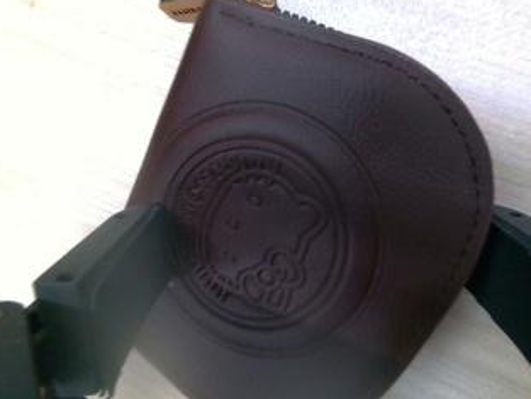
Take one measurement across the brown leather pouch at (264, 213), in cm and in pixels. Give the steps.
Actual size: about 8.5 cm
Edge pixels: (141, 168), (461, 287)
Size in the image = sqrt((461 - 141)^2 + (287 - 168)^2) = 341 px
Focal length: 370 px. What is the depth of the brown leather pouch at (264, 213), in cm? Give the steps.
Depth = focal length * actual size / size in the image = 370 * 8.5 / 341 = 9.2 cm
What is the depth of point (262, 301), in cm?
9.4
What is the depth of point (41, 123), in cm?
13.9
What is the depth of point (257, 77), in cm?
8.5
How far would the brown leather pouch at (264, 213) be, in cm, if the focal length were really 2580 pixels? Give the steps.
Depth = focal length * actual size / size in the image = 2580 * 8.5 / 341 = 64.3 cm
